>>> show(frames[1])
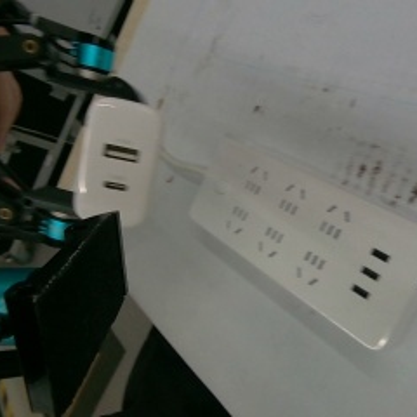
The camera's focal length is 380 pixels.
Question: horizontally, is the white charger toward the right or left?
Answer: Left

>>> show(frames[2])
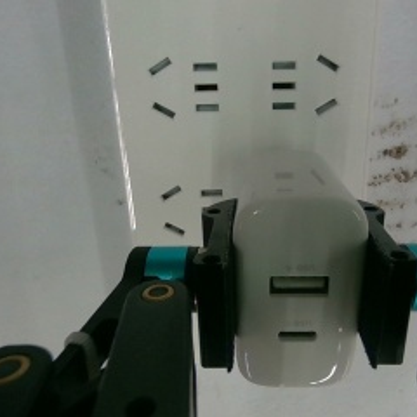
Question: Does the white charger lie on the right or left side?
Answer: Right

